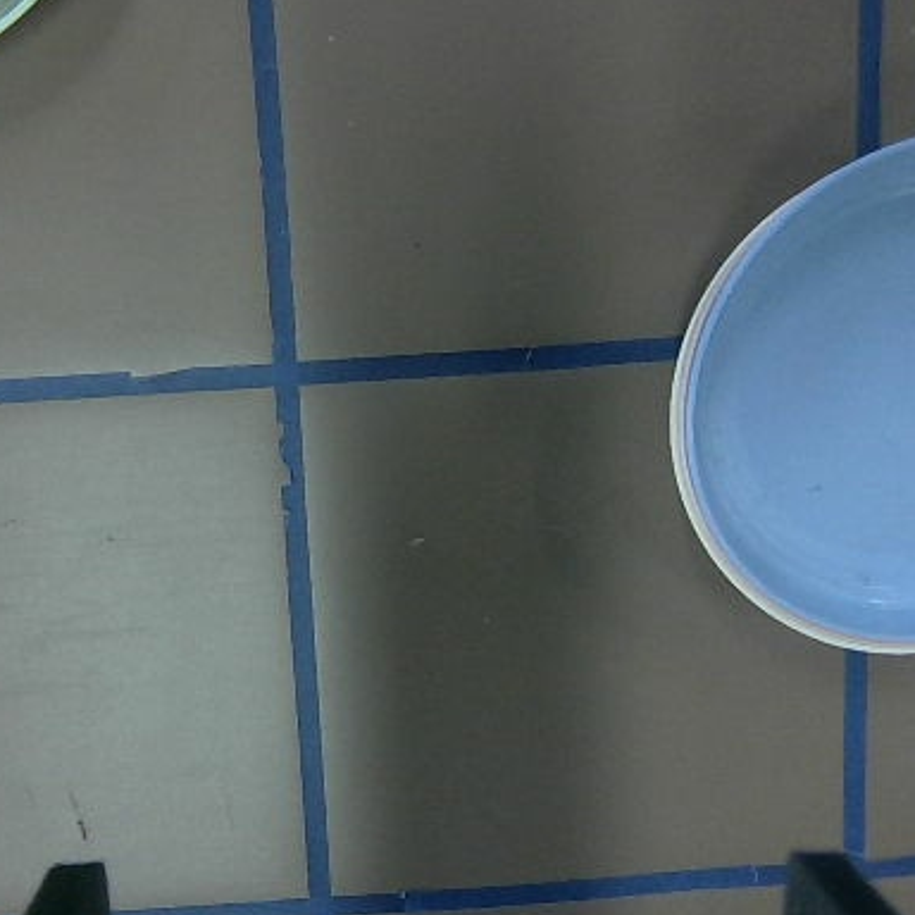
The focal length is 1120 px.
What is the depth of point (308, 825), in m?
0.507
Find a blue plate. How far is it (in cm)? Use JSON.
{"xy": [889, 399], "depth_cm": 46.3}
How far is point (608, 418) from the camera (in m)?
0.471
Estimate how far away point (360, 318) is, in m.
0.462
